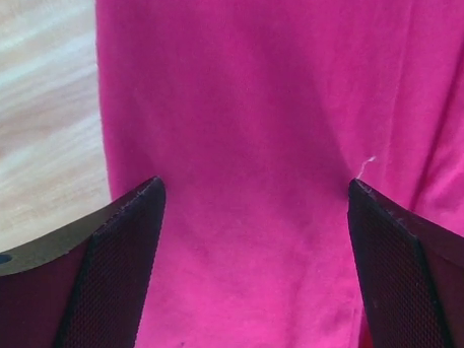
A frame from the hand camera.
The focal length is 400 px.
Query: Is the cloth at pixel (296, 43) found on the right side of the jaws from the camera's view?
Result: yes
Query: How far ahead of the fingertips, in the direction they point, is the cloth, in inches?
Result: 1.4
